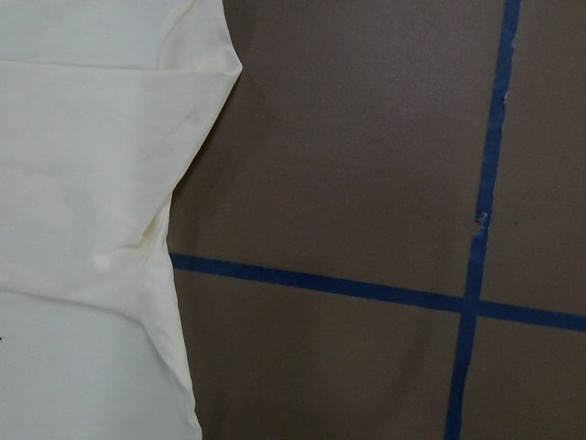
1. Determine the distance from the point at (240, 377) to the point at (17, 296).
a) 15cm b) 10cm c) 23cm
a) 15cm
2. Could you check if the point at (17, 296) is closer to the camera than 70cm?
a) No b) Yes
b) Yes
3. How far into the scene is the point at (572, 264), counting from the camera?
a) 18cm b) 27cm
b) 27cm
